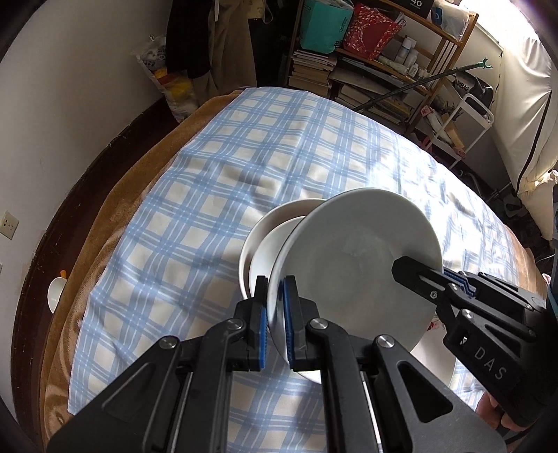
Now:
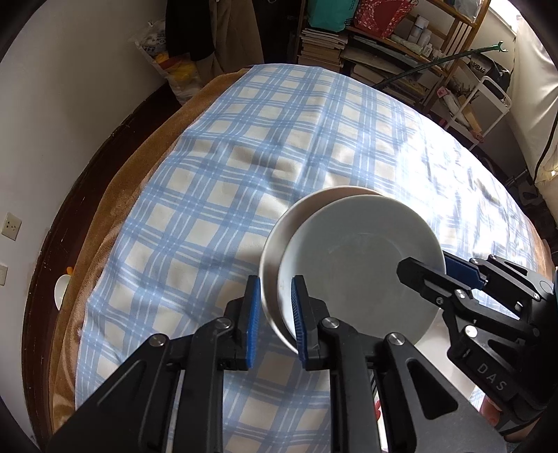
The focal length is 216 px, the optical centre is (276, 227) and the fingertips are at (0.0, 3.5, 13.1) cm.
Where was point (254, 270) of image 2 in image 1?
[236, 269]
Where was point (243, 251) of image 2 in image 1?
[228, 253]
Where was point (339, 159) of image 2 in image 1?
[314, 177]
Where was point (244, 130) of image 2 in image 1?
[234, 151]
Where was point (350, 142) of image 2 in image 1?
[325, 162]
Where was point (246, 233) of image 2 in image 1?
[231, 238]
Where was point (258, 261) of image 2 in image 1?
[238, 261]
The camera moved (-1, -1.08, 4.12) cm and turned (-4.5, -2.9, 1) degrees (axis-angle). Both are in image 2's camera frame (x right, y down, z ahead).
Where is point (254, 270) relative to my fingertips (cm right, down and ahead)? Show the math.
Match in image 1: (236, 269)
Lens distortion: small
With the camera's turn undone = (236, 269) rotated by (4.5, 2.9, -1) degrees = (248, 252)
Disparity in y = 252 - 270 = -18 px
Pixels from centre = 252 - 227 = 25 px
Depth = (focal length × move down - pixels from centre × move ahead) / disparity = (216 × (-1.08) - 25 × 4.12) / (-18) = (-233.28 - 103) / (-18) = -336.28 / (-18) = 18.7 cm
Right of the camera ≈ -1.9 cm
Down from the camera ≈ 3.9 cm
Offset = (right, down, depth) - fingertips = (-1.9, 3.9, 18.7) - (0.0, 3.5, 13.1) = (-1.9, 0.4, 5.6) cm
Between the fingers? no
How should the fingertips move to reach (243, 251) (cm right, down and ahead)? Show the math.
Match in image 1: (228, 253)
Lens distortion: too large to triangulate
Depth by eye ≈ 19.7 cm
Right of the camera = (x - centre x) × depth / focal length = (243 - 276) × 19.7 / 216 = -3.0 cm
Down from the camera = (y - centre y) × depth / focal length = (251 - 227) × 19.7 / 216 = 2.2 cm
Offset = (right, down, depth) - fingertips = (-3.0, 2.2, 19.7) - (0.0, 3.5, 13.1) = (-3.0, -1.3, 6.6) cm
Between the fingers? no
